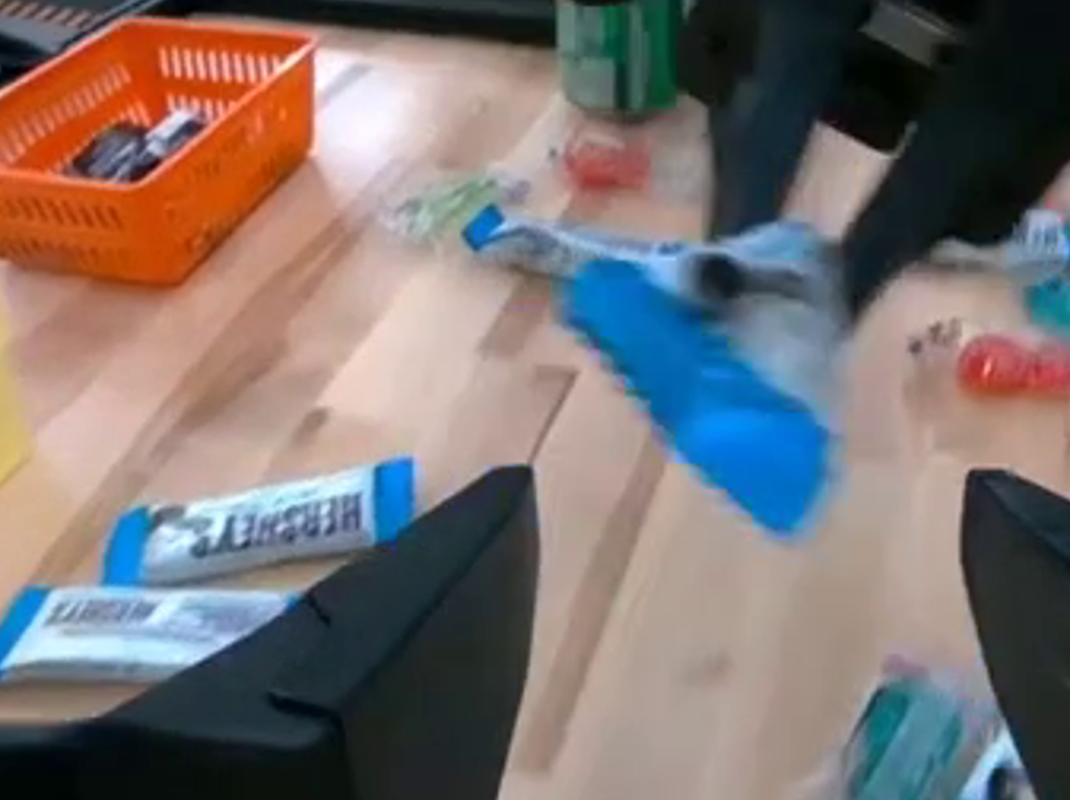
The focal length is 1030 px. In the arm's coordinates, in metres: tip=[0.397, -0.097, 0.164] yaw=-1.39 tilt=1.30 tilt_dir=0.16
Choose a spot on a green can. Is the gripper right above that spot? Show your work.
Green can: at (620, 39)
Spot straight below the gripper: (755, 512)
Offset right in the picture ≈ -0.026 m
Offset up in the picture ≈ 0.420 m
Picture right, in the arm's axes = (cos(yaw), sin(yaw)) = (cos(-1.39), sin(-1.39)) = (0.180, -0.984)
Picture up, in the arm's axes = (-sin(yaw), cos(yaw)) = (0.984, 0.180)
Move = offset right × picture right + offset up × picture up = -0.026 × (0.180, -0.984) + 0.420 × (0.984, 0.180) = (0.409, 0.101) m
Target = tip + move = (0.397, -0.097) + (0.409, 0.101) = (0.806, 0.004) m
Length of the move = √(0.409² + 0.101²) = 0.421 m
Lined up (within 0.02 m)? 0.421 ≥ 0.02, so no
